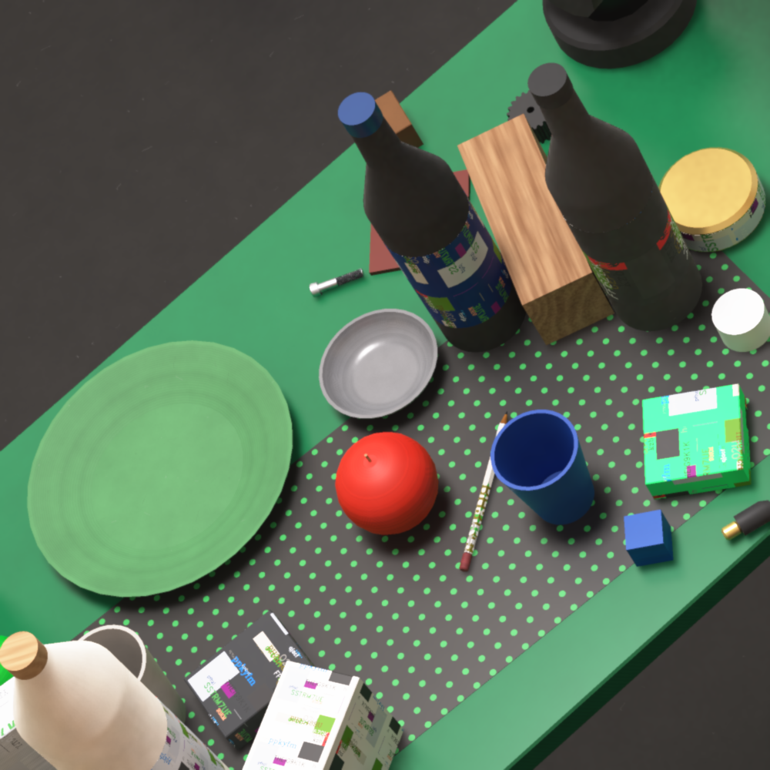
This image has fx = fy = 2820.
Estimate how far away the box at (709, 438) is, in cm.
217.5
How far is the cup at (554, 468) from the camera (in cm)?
226.6
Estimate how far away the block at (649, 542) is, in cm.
221.2
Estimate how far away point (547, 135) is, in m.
2.424
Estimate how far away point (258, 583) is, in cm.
230.5
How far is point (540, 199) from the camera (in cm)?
231.8
